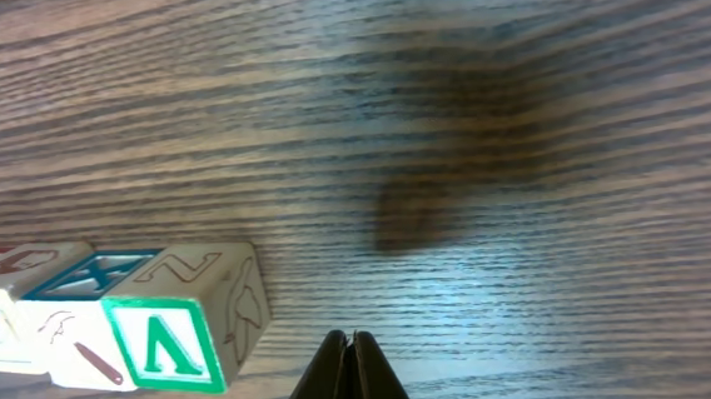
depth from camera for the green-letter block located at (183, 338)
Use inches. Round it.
4 inches
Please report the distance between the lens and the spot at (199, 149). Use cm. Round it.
11 centimetres
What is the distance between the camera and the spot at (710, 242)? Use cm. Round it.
10 centimetres
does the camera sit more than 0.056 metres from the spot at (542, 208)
Yes
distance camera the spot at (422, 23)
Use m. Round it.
0.09 metres
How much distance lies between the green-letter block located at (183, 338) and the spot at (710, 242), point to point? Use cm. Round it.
13 centimetres
